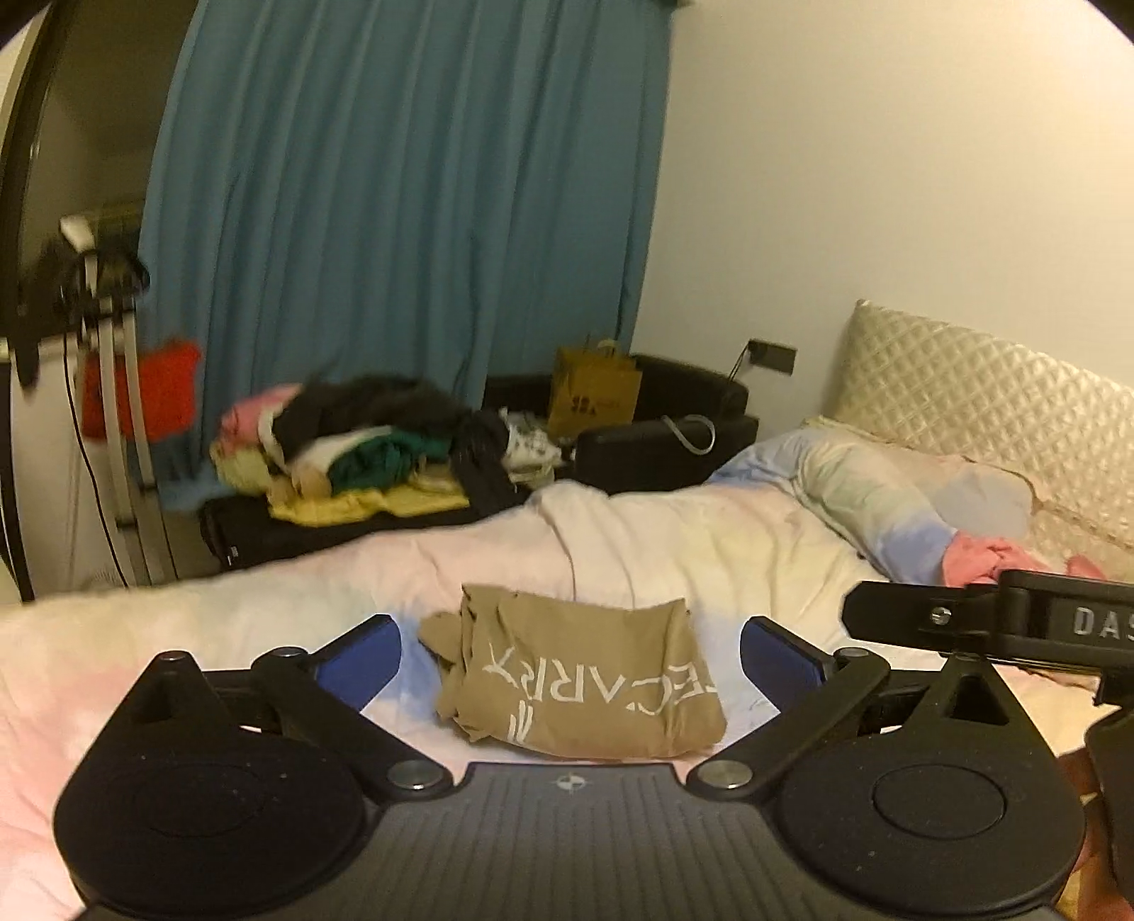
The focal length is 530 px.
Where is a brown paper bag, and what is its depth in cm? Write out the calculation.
Position in the image: (596, 393)
Edges: (550, 396), (641, 380)
Size in the image = √((641 - 550)² + (396 - 380)²) = 92 px
Physical size ≈ 29.5 cm
Depth = focal length · physical size / size in the image = 530 · 29.5 / 92 = 169.9 cm
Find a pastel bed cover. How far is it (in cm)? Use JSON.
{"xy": [213, 638], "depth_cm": 43.8}
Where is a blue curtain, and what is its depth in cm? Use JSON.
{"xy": [397, 212], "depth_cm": 132.5}
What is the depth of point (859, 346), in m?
1.233
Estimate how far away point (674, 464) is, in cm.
131.3
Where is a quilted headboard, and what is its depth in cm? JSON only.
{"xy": [993, 411], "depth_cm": 96.3}
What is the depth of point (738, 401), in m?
1.598
